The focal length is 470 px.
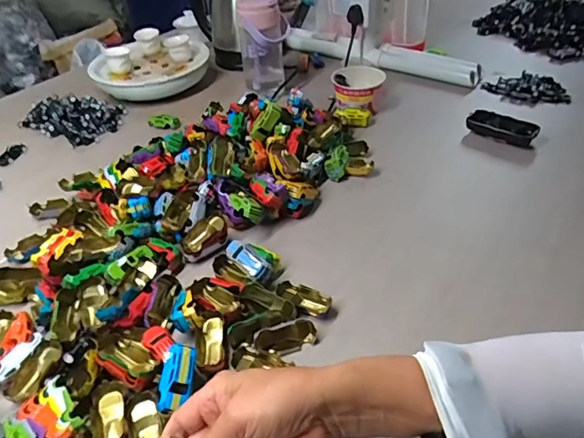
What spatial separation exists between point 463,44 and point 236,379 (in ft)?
3.027

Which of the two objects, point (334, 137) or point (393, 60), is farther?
point (393, 60)

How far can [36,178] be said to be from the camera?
0.795 meters

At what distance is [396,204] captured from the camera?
2.315 ft

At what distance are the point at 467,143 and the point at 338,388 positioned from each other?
537 mm

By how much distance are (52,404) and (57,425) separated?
0.024 metres

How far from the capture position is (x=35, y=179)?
0.787 meters

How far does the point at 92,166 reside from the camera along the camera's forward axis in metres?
0.834

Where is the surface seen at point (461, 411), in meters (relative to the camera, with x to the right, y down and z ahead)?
(0.122, 0.139, 0.336)

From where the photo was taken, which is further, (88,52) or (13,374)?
(88,52)

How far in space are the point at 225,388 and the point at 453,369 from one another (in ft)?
0.565

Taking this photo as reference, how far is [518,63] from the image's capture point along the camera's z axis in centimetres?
90.2

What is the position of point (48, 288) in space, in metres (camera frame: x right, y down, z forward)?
(-0.287, 0.083, 0.560)

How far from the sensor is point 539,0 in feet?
3.047

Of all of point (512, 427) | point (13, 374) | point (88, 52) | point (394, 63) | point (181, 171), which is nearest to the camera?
point (512, 427)

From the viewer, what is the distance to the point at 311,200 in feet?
2.165

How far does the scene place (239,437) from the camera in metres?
0.330

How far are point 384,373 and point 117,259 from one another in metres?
0.375

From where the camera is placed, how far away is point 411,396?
13.63 inches

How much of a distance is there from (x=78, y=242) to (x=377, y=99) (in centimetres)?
56.7

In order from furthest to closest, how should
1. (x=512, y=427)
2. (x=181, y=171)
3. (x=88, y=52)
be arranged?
(x=88, y=52)
(x=181, y=171)
(x=512, y=427)

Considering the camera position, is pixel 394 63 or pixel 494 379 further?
pixel 394 63

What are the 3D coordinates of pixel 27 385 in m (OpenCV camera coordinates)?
(-0.269, 0.169, 0.482)
